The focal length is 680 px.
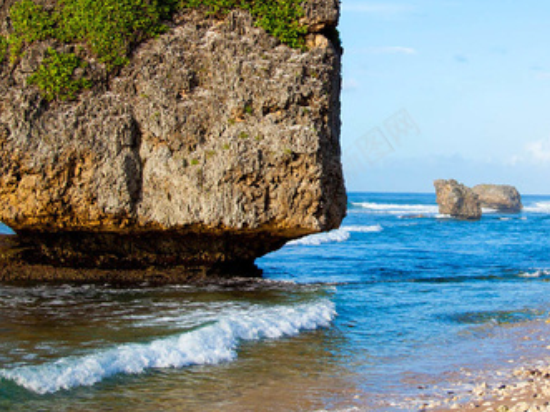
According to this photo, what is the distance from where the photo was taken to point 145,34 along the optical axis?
55.1 ft

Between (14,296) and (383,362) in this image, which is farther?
(14,296)

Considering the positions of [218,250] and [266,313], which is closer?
[266,313]

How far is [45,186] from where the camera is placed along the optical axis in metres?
16.3

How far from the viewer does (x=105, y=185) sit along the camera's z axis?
53.2 ft

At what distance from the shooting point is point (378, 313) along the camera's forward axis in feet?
50.0

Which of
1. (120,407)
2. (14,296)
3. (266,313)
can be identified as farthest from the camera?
(14,296)

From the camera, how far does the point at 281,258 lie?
2754cm

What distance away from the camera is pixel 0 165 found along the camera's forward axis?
16297 mm

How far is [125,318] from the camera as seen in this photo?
14.0 metres

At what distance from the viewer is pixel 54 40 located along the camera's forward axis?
1675 centimetres

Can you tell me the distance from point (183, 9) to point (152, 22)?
84cm

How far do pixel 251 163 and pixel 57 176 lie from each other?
14.1 ft

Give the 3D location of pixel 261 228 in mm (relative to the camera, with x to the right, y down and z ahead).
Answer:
(-246, 510, 16235)

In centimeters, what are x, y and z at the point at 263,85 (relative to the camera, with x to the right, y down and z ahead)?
(-23, -283, 1613)

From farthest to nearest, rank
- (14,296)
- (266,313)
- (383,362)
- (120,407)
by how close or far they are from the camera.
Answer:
1. (14,296)
2. (266,313)
3. (383,362)
4. (120,407)

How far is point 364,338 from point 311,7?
825cm

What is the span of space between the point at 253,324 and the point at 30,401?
4642 mm

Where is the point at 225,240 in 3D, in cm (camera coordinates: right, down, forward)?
(-119, 85, 1807)

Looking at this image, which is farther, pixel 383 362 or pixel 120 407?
pixel 383 362

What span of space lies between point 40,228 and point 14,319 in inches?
153

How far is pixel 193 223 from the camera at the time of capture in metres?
16.2

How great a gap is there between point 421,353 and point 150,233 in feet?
27.8
